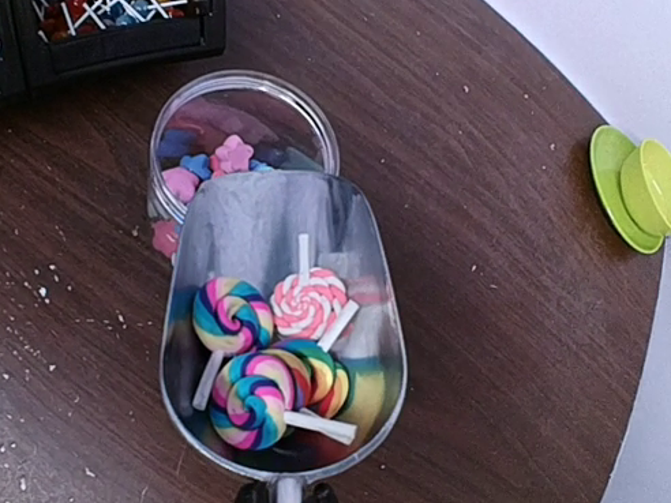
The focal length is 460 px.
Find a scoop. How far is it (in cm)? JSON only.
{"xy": [247, 220], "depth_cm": 13.9}
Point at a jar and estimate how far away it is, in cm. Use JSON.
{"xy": [255, 107], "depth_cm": 23.2}
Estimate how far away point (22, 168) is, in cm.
25.8
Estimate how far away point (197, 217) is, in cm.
13.4
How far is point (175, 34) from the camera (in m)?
0.242
